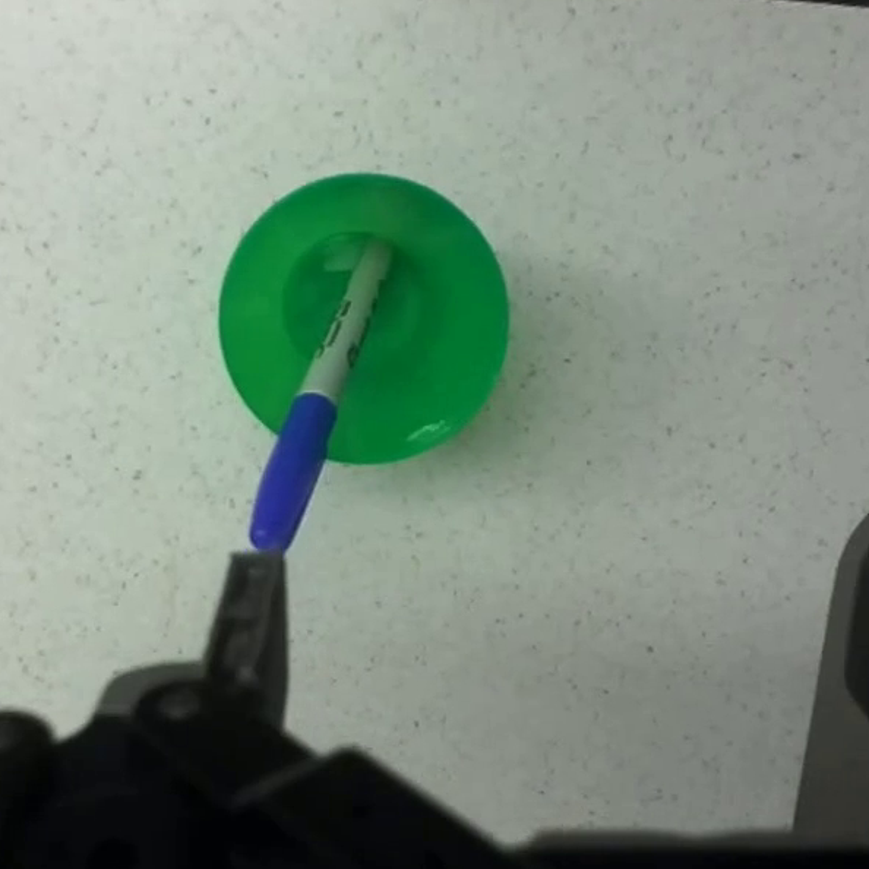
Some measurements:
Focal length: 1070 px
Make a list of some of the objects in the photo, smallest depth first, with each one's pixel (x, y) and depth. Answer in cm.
blue marker: [287, 483]; 26.9 cm
green bowl: [433, 350]; 34.1 cm

